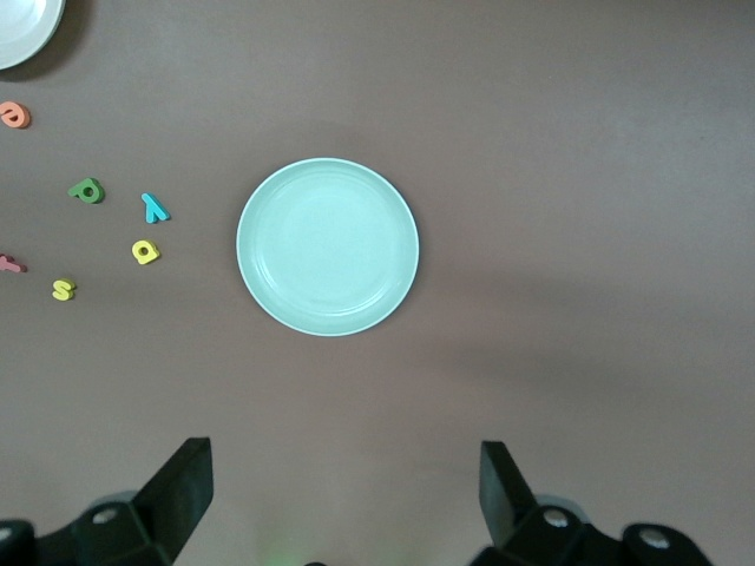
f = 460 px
Tool tip moves 30 inches along its heading. Still short of the blue plate at (328, 241) afterwards?
=> No
Sighting down the gripper, is the blue plate at (328, 241) within 2 inches of that line?
=> No
